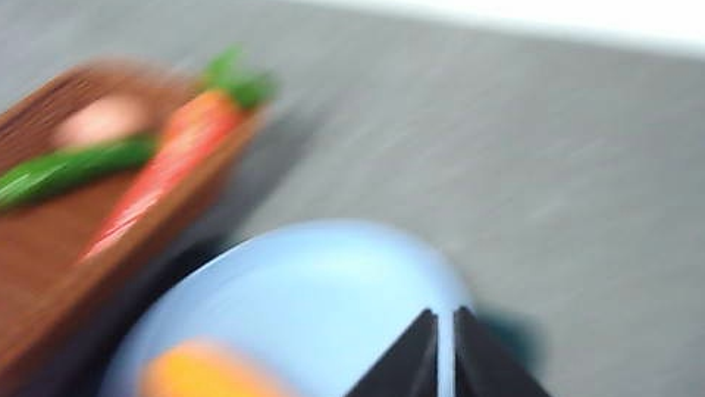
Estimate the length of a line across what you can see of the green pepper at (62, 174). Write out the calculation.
Real size ≈ 3.0 cm
Edge pixels: (55, 152), (67, 188)
Apparent size = √((67 − 55)² + (188 − 152)²) = 38 px
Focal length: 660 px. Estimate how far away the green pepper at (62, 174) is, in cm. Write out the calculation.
Depth = focal length × real size / apparent size = 660 × 3.0 / 38 = 52.1 cm
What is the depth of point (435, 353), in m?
0.104
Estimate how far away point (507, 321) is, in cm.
44.5
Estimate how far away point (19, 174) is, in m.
0.501
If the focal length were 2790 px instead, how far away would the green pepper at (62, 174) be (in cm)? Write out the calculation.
Depth = focal length × real size / apparent size = 2790 × 3.0 / 38 = 220.3 cm
